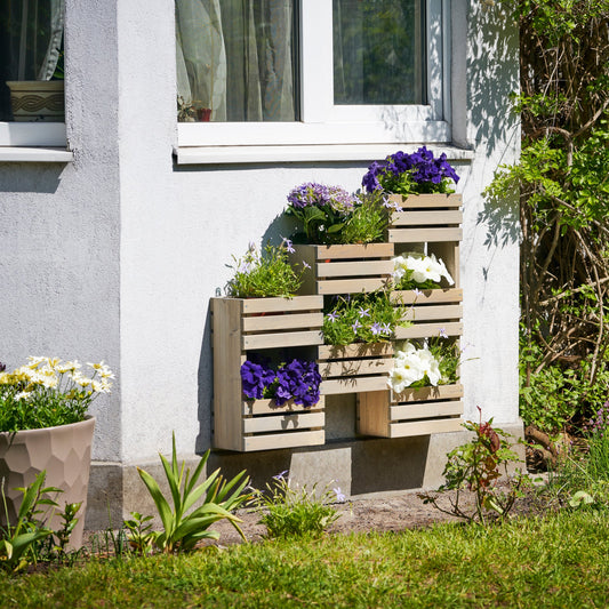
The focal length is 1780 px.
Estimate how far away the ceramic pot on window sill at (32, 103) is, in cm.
970.5
